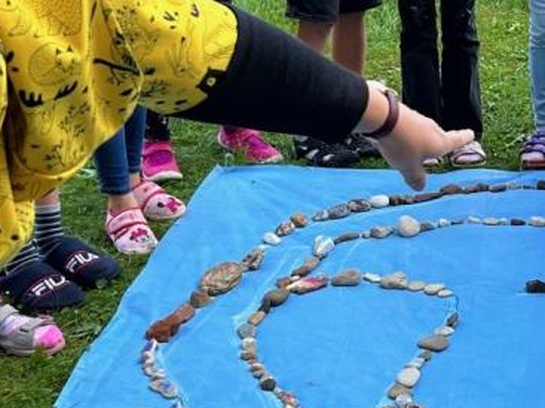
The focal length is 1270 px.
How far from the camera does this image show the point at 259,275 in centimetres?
386

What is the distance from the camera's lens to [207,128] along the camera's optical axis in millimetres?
5126

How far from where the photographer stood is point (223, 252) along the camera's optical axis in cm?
399

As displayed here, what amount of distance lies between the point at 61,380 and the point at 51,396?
0.28 ft

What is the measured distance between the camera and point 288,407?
10.6ft

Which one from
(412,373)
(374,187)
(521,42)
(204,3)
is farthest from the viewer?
(521,42)

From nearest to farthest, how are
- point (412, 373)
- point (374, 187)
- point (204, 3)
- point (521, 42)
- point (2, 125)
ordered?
point (2, 125), point (204, 3), point (412, 373), point (374, 187), point (521, 42)

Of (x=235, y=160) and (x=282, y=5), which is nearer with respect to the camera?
(x=235, y=160)

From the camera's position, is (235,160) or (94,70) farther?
(235,160)

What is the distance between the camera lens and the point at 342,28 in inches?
191

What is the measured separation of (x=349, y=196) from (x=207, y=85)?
2572 mm

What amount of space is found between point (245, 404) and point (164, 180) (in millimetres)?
1510

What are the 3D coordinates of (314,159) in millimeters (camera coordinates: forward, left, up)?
(4665, -152, 163)

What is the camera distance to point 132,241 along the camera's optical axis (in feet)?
13.5

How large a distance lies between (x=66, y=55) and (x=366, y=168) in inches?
132

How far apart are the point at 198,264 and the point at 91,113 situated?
2.56 meters

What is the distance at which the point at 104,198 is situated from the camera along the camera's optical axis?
457cm

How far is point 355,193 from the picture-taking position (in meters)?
4.31

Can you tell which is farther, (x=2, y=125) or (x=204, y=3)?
(x=204, y=3)

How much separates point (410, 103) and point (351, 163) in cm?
32

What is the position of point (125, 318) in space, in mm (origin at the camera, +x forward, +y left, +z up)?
(3680, 404, -317)

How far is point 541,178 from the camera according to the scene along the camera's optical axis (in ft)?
14.1

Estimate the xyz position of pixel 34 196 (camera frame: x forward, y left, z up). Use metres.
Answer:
(1.42, 0.25, 0.01)
